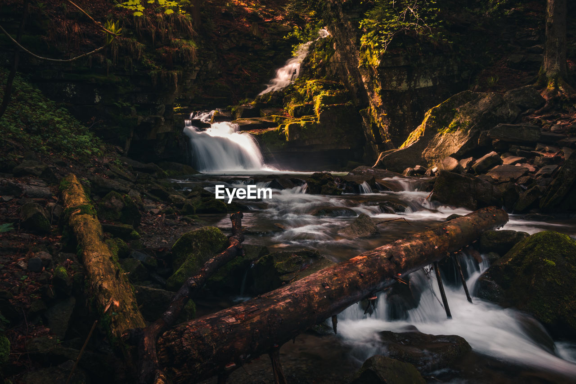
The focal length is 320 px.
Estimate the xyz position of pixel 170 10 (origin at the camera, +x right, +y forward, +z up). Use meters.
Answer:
(-1.97, 5.42, 3.05)

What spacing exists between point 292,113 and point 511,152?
12771 mm

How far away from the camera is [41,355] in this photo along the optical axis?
2729mm

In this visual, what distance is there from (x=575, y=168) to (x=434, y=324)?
266 inches

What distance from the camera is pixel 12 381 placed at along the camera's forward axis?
247 centimetres

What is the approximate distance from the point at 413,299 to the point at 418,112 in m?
14.6

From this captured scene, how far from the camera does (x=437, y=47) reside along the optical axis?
54.0 ft

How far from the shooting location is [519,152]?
12.4m

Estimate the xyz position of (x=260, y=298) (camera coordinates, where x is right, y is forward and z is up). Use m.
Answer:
(-0.24, 2.87, -0.94)

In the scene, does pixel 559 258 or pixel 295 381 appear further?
pixel 559 258

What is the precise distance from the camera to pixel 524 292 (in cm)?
459

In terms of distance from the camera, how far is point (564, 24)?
561 inches

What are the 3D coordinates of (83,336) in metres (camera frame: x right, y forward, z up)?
(-2.03, 3.21, -1.44)

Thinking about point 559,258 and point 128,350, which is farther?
point 559,258

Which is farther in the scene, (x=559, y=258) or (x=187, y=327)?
(x=559, y=258)

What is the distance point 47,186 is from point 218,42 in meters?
23.9

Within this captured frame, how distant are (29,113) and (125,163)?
9.66 ft

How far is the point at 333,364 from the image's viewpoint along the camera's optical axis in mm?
3539

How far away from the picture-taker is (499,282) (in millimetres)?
4992

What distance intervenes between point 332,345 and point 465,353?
1534 millimetres

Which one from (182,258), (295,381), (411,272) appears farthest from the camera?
(182,258)

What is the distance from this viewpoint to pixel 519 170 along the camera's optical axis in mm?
11352

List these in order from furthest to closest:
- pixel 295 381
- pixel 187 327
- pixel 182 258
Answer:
pixel 182 258 > pixel 295 381 > pixel 187 327
